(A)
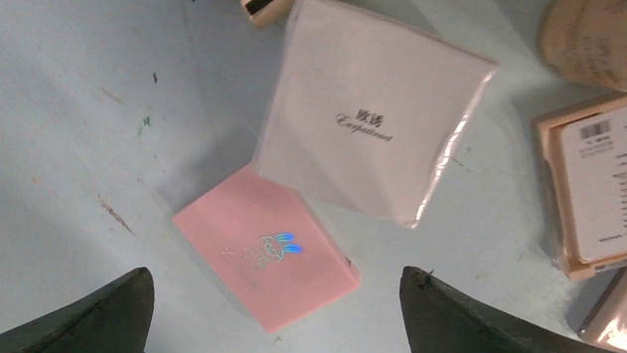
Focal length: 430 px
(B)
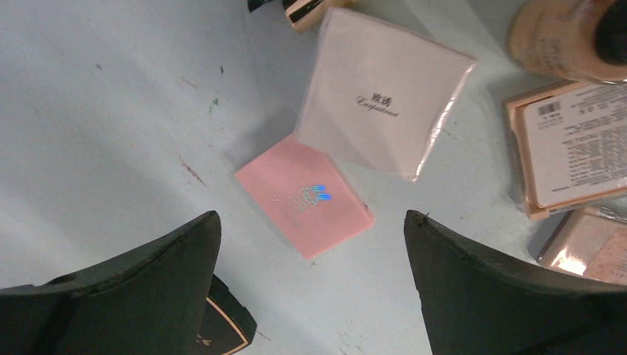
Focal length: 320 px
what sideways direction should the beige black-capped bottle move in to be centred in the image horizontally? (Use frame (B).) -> left
